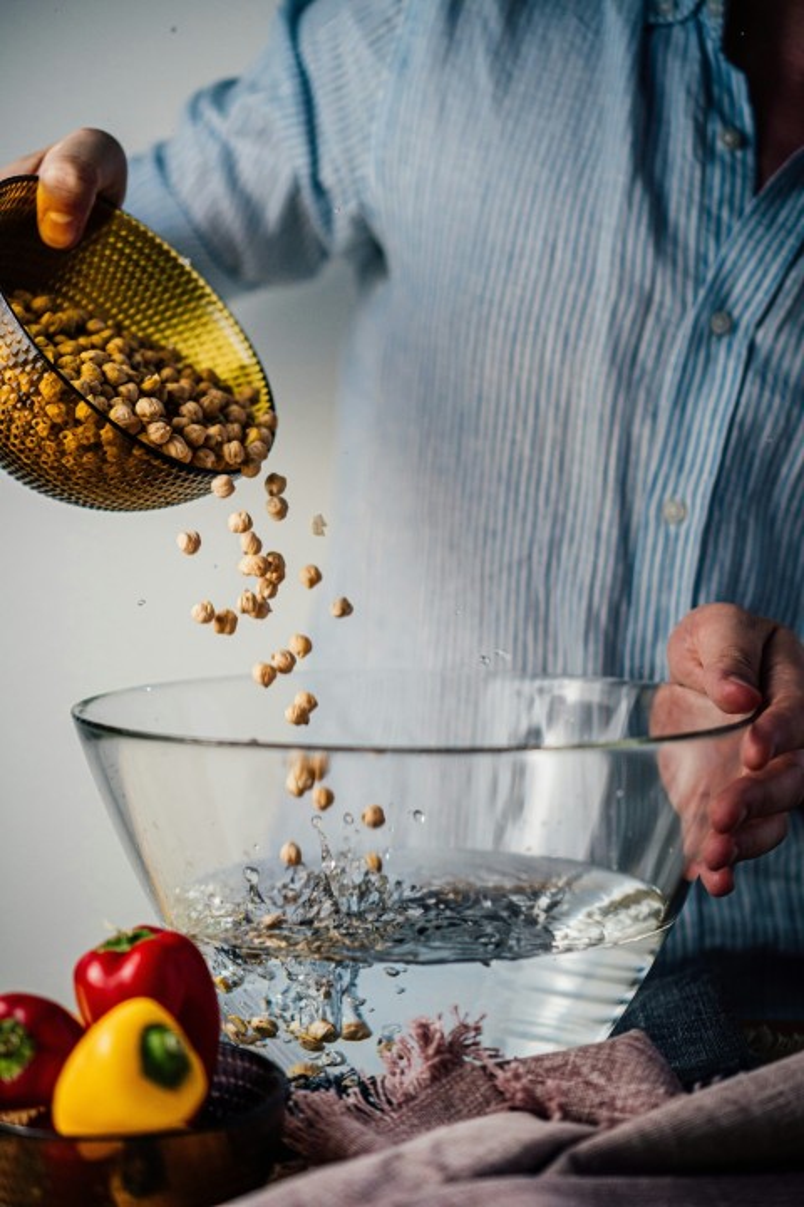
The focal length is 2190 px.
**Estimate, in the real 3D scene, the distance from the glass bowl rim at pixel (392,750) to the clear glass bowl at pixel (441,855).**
9.5cm

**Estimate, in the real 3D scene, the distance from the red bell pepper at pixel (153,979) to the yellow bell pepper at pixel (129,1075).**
6.7cm

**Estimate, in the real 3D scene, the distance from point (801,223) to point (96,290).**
41.5cm

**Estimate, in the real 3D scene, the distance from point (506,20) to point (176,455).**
46.6cm

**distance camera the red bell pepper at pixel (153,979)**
79.3cm

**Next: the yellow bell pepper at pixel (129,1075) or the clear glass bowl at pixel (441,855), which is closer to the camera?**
The yellow bell pepper

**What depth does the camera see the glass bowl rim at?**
79.6cm

